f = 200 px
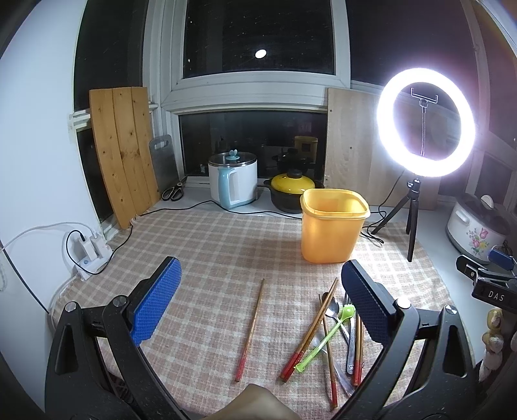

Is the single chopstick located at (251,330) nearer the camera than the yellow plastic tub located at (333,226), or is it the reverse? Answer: The single chopstick.
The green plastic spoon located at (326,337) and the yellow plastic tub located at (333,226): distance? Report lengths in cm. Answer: 20.9cm.
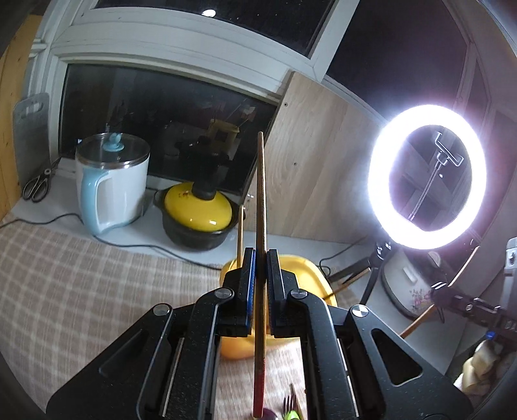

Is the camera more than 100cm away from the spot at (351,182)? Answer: No.
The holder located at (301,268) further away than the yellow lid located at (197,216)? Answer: No.
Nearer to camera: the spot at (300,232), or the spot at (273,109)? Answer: The spot at (273,109).
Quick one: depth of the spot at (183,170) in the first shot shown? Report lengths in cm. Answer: 85.7cm.
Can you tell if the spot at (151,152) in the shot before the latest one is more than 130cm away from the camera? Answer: No.
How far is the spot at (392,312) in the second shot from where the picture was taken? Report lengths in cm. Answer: 44.3cm.
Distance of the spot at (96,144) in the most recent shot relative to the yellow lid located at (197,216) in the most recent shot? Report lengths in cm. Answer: 26.9cm.
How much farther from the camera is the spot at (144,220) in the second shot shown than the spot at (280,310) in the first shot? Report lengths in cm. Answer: 7.0cm.
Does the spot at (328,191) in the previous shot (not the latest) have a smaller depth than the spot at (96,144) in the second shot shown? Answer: No.
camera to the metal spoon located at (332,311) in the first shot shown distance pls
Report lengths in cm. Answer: 31.0cm.
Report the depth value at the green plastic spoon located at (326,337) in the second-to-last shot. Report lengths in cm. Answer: 25.3cm.
